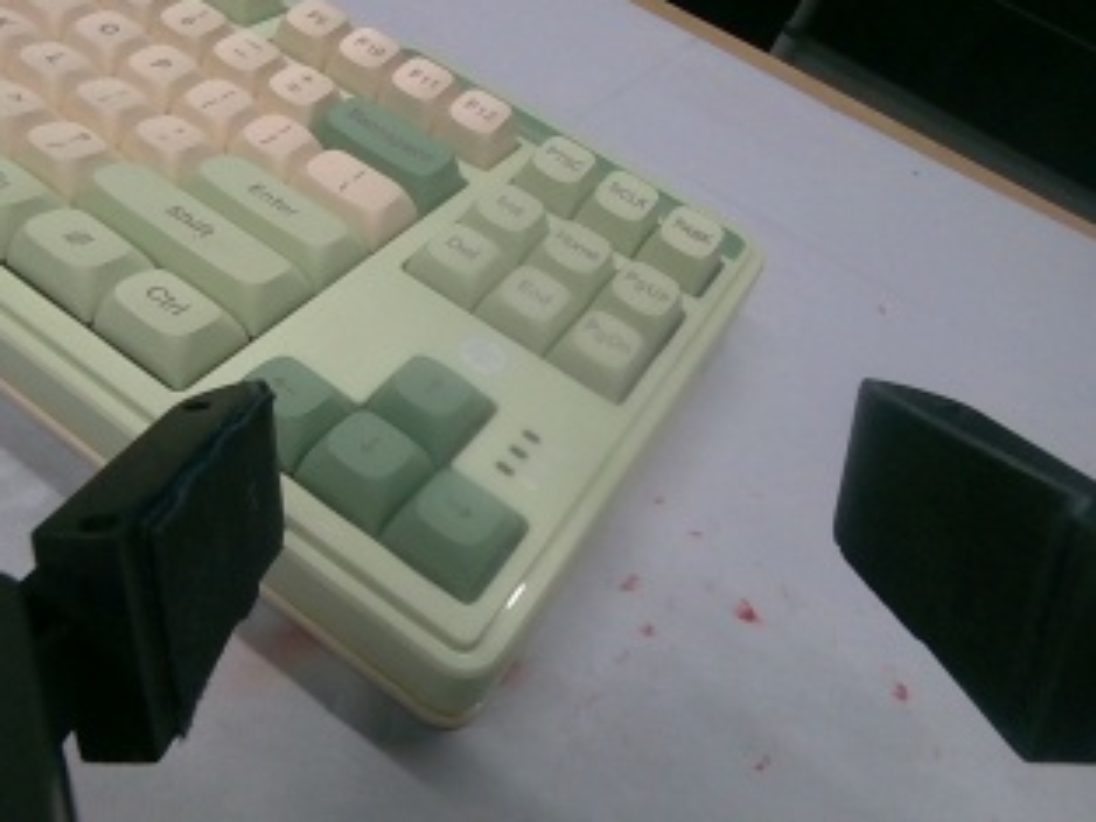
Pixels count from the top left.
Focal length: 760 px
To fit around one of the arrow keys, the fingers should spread 17 mm.
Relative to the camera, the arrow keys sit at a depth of 132 mm.
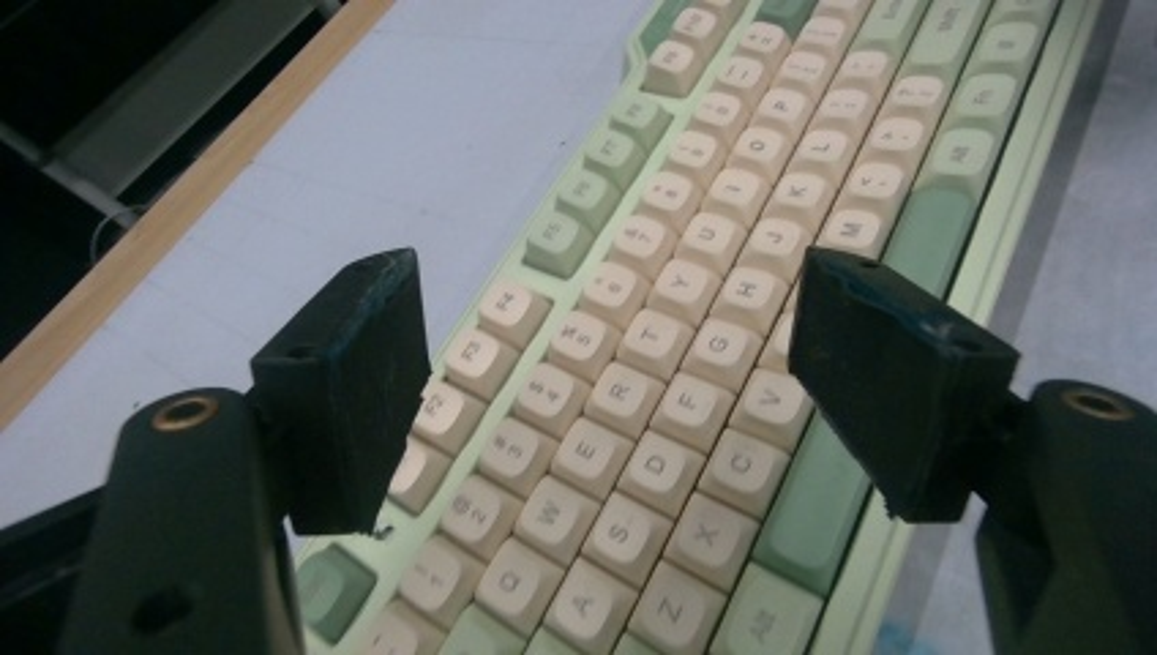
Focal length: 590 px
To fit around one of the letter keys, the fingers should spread 17 mm.
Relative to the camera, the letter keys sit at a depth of 162 mm.
